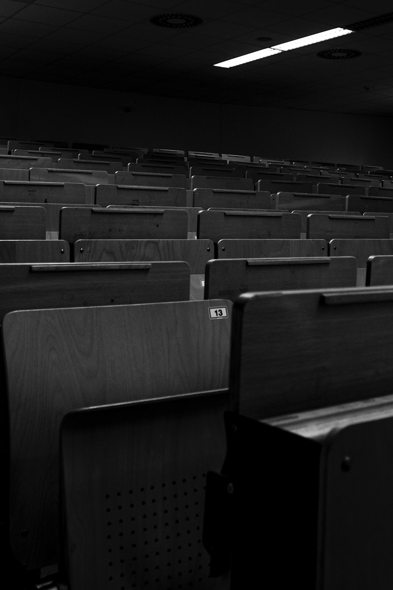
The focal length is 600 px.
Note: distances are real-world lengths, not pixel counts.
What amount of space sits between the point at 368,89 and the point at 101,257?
9.02 m

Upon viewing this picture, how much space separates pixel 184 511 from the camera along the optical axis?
912 mm

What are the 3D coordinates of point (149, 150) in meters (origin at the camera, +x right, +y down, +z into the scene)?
(-0.81, -2.47, 10.29)

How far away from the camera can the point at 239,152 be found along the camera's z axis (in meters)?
11.5

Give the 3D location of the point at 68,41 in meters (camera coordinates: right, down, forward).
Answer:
(-1.55, -3.07, 7.30)

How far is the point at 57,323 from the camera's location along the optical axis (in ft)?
3.16

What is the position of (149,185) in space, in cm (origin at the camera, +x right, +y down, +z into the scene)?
(-28, -66, 360)

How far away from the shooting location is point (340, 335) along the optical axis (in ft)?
2.34

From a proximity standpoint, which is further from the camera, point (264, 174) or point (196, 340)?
point (264, 174)

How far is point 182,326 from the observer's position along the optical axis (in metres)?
1.04

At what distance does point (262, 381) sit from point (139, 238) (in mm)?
1525

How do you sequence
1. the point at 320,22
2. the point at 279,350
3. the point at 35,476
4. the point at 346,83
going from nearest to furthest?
1. the point at 279,350
2. the point at 35,476
3. the point at 320,22
4. the point at 346,83

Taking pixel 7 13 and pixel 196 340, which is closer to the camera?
pixel 196 340

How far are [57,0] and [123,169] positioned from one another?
249cm

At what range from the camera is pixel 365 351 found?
0.73 m

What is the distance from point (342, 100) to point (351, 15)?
4669 millimetres

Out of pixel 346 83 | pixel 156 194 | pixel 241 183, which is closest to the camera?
pixel 156 194

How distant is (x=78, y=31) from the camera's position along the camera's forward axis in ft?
22.6

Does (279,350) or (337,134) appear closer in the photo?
(279,350)

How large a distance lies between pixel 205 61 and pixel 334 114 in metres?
4.82

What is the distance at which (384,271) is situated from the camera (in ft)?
5.46

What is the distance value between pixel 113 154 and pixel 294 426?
5510 millimetres

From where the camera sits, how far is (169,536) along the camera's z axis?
900 millimetres
